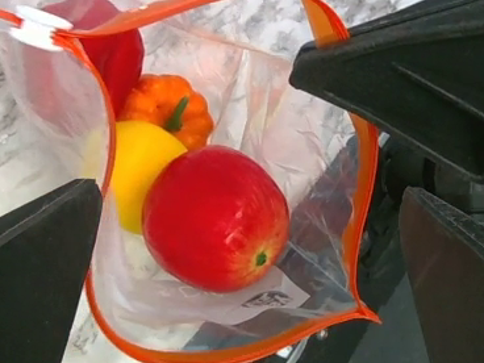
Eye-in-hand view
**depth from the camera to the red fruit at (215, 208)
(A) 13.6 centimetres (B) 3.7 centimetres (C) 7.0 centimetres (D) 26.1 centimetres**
D

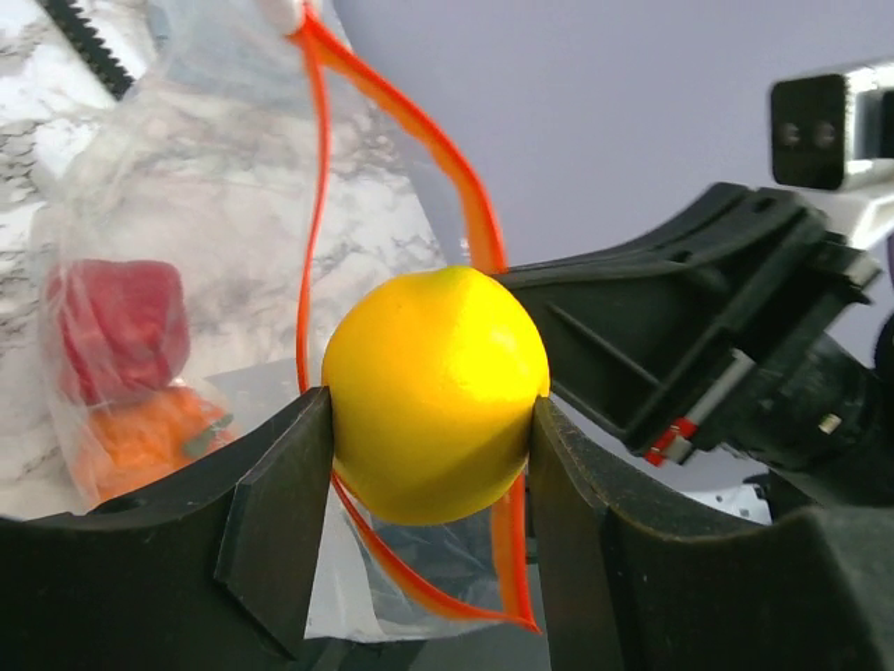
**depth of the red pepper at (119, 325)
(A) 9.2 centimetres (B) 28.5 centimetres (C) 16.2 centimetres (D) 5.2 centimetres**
B

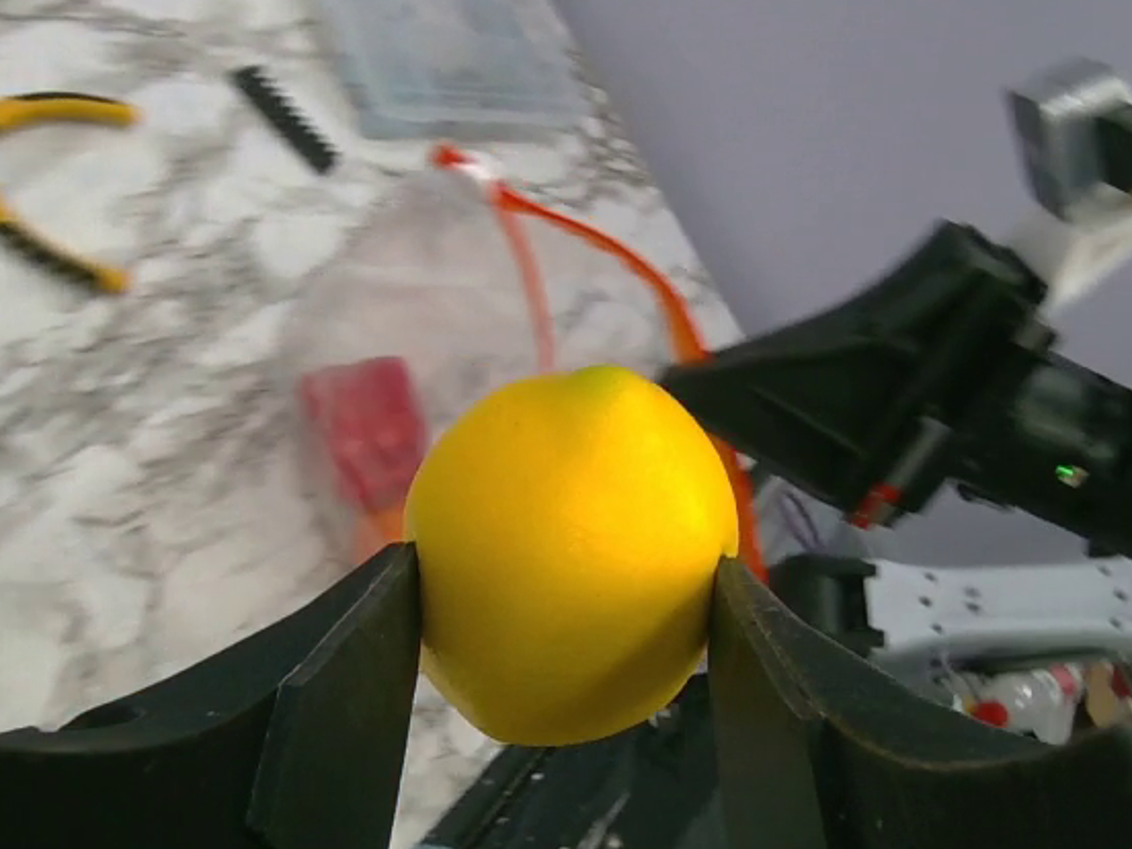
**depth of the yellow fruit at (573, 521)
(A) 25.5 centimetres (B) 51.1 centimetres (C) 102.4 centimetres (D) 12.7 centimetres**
D

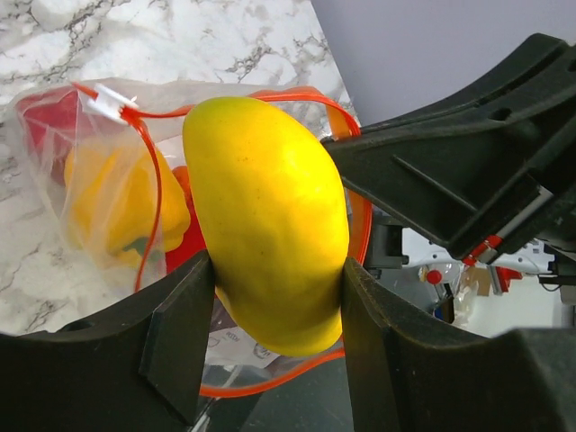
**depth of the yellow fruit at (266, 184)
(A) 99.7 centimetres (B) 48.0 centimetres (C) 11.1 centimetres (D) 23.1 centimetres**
C

